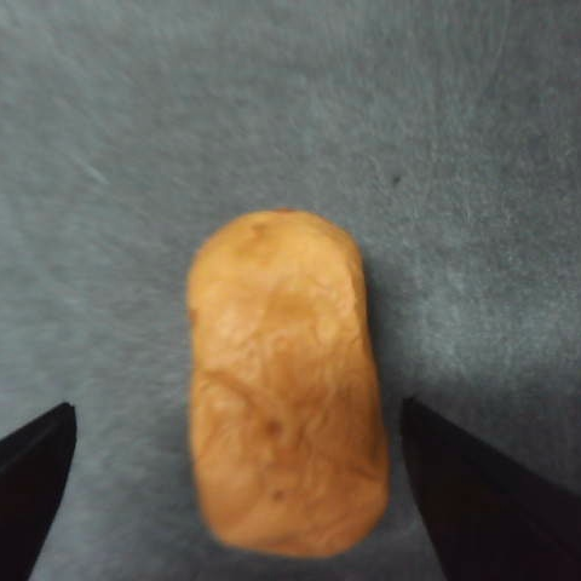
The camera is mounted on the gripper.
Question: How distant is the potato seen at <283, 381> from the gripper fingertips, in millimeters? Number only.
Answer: 13

